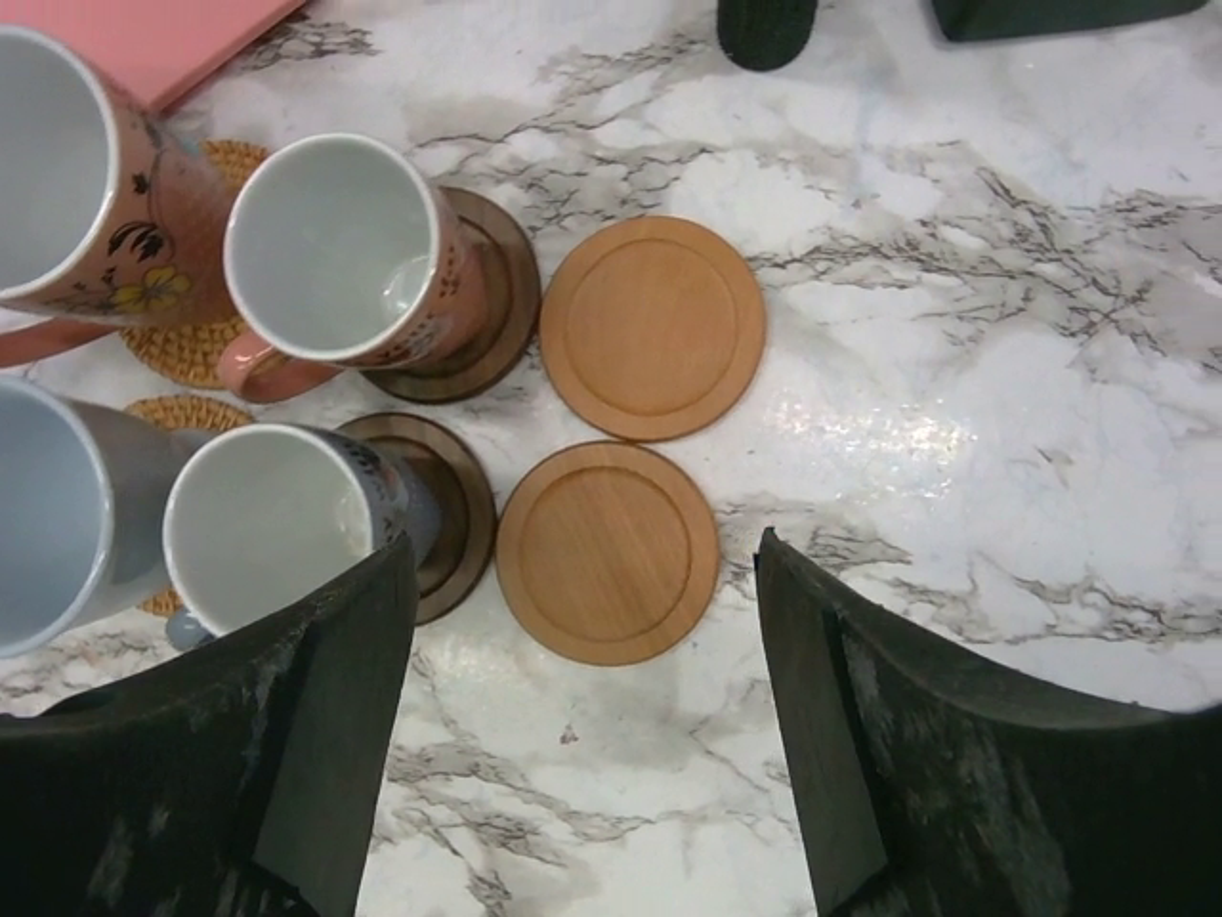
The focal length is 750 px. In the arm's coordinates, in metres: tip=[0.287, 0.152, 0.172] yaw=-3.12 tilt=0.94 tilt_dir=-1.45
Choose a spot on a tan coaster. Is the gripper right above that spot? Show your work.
Tan coaster: pixel (608, 554)
Where the gripper would land: (651, 534)
Offset right in the picture ≈ -0.017 m
Offset up in the picture ≈ -0.009 m
Picture right, in the arm's axes = (cos(yaw), sin(yaw)) = (cos(-3.12), sin(-3.12)) = (-1.000, -0.022)
Picture up, in the arm's axes = (-sin(yaw), cos(yaw)) = (0.022, -1.000)
Move = offset right · picture right + offset up · picture up = -0.017 · (-1.000, -0.022) + (-0.009) · (0.022, -1.000) = (0.017, 0.009) m
Goal = tip + move = (0.287, 0.152) + (0.017, 0.009) = (0.304, 0.161) m
Length of the move = √(0.017² + 0.009²) = 0.019 m
Lined up (within 0.02 m)? 0.019 < 0.02, so yes
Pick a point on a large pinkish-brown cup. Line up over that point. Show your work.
Large pinkish-brown cup: pixel (111, 209)
Where the gripper would land: (651, 534)
Offset right in the picture ≈ -0.146 m
Offset up in the picture ≈ 0.097 m
Picture right, in the arm's axes = (cos(yaw), sin(yaw)) = (cos(-3.12), sin(-3.12)) = (-1.000, -0.022)
Picture up, in the arm's axes = (-sin(yaw), cos(yaw)) = (0.022, -1.000)
Move = offset right · picture right + offset up · picture up = -0.146 · (-1.000, -0.022) + 0.097 · (0.022, -1.000) = (0.148, -0.094) m
Goal = tip + move = (0.287, 0.152) + (0.148, -0.094) = (0.435, 0.058) m
Length of the move = √(0.148² + (-0.094)²) = 0.175 m
Lined up to begin with (within 0.02 m)? 0.175 ≥ 0.02, so no
